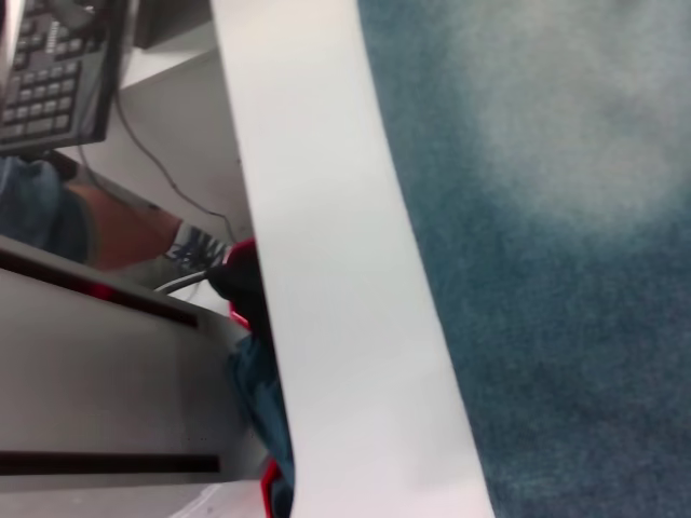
- In this picture, how far from the camera is the keyboard at [53, 71]? [cm] Tell me briefly.
- About 54.9cm.
- What's the distance to the spot at [121, 80] from the camera position? [cm] Answer in a sentence.
- It's roughly 54.4cm from the lens.
- Check whether the distance from the camera to the spot at [518, 308] is below 13cm. Reply YES or NO.
- NO
- Of the spot at [403, 282] and the spot at [157, 52], which lies nearer to the camera? Tell me briefly.
- Closer: the spot at [403, 282]
- Compute the depth of the spot at [660, 223] in camera coordinates. [cm] Tell me briefly.
- Somewhere near 21.5cm.
- Please estimate how far the spot at [403, 282] lies from the keyboard at [53, 71]. [cm] Answer in a sentence.
- It's about 43.7cm.
